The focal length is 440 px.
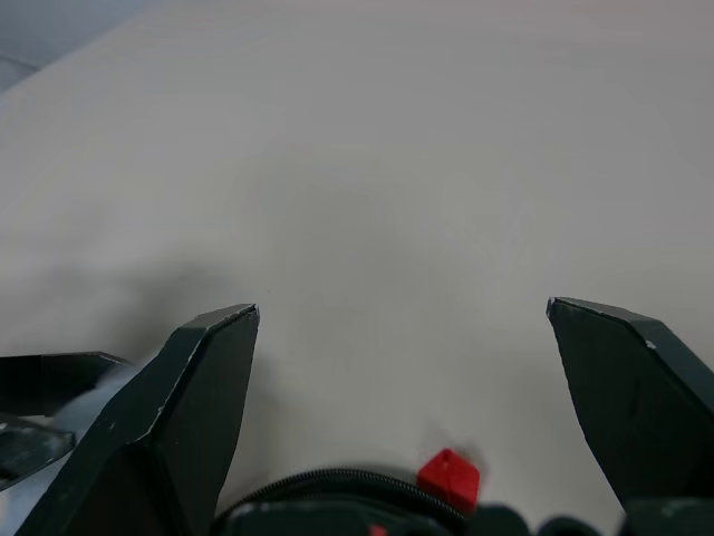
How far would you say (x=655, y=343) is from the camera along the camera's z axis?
0.071m

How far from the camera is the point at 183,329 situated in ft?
0.252

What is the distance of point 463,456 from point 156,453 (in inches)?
6.26

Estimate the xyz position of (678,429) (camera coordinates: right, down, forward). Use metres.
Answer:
(0.047, 0.023, 0.063)

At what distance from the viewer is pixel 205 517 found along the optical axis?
70 millimetres

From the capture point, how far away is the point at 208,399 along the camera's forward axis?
0.072 m

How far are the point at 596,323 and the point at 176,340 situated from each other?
0.077 meters

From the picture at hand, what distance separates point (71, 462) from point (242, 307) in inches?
1.89

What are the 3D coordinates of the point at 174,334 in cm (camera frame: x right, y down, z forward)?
(-3.0, 1.1, 7.5)

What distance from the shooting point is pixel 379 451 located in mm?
196

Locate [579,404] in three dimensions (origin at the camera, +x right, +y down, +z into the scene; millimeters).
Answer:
(47, 28, 89)

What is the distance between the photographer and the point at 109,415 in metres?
0.061

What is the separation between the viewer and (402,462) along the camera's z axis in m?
0.191

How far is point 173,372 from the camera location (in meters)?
0.067

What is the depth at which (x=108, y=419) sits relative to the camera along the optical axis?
6.1 cm
